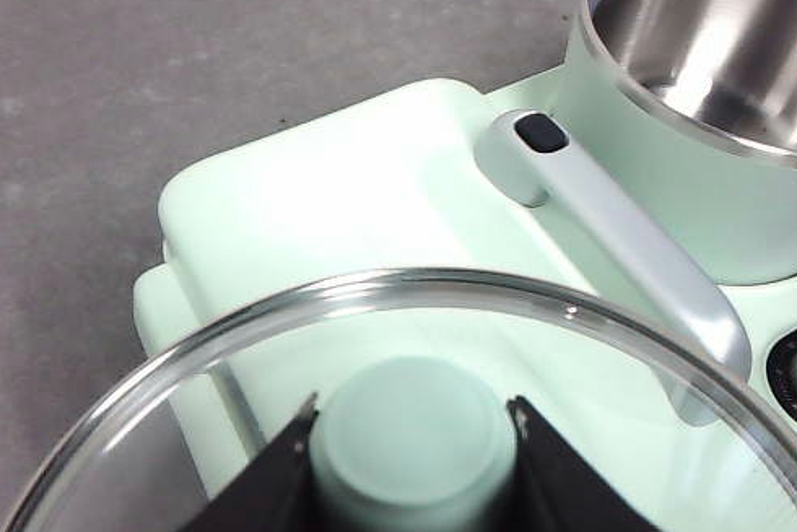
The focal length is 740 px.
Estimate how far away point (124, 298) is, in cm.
38.2
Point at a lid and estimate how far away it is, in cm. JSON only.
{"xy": [732, 485], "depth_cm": 15.8}
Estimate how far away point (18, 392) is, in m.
0.348
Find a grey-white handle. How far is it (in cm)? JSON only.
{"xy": [526, 155], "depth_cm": 29.5}
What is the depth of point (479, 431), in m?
0.105
